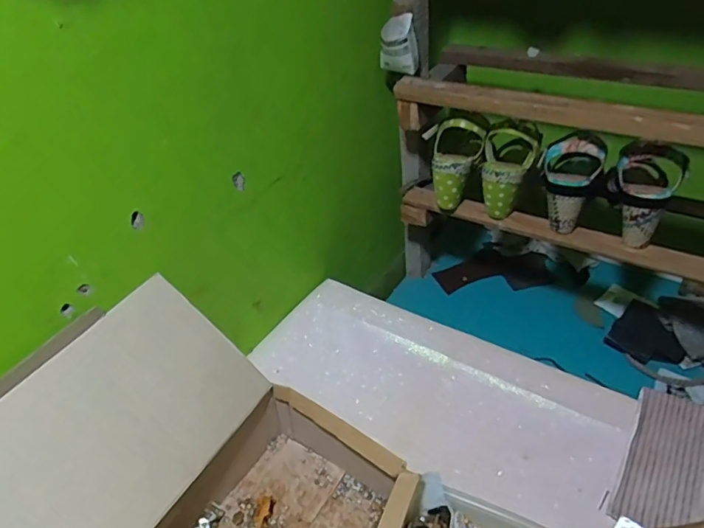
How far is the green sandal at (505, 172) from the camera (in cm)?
80.1
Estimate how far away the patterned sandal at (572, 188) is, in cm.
75.8
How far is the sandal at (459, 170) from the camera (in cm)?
82.8
